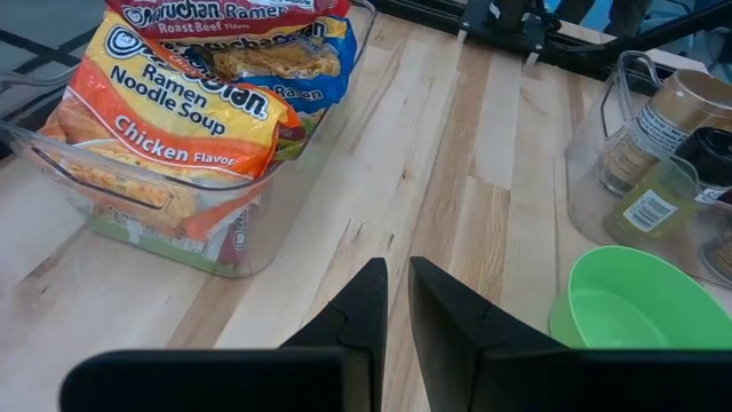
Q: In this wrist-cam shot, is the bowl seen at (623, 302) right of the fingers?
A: Yes.
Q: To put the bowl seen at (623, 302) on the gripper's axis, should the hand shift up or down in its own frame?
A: Down.
